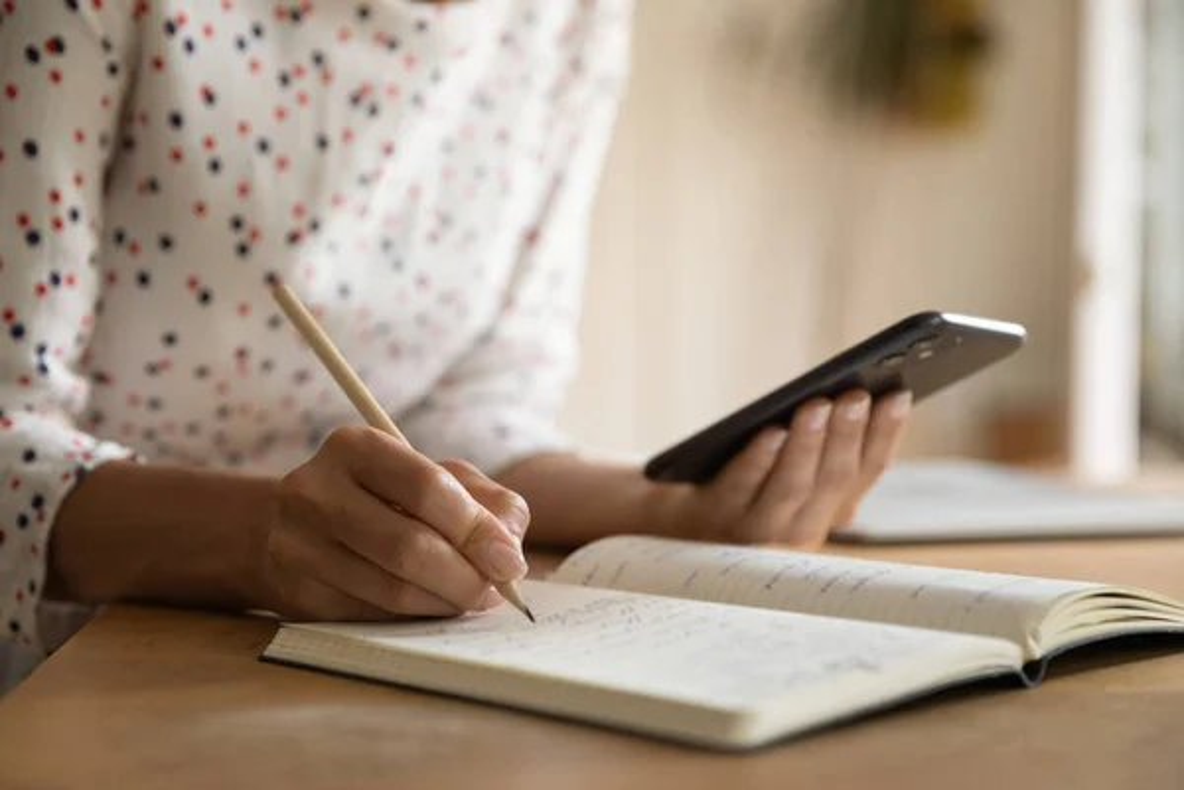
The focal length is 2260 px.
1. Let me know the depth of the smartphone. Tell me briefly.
Around 74.4 centimeters.
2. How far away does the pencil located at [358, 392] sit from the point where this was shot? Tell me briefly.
68.6 centimeters from the camera.
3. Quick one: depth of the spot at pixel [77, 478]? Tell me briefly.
Close to 74.7 centimeters.
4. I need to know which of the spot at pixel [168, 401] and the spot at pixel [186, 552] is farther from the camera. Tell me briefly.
Probably the spot at pixel [168, 401].
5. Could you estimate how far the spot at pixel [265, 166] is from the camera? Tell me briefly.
Maybe 89.0 centimeters.
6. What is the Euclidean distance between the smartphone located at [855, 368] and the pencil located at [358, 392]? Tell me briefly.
approx 16.8 centimeters
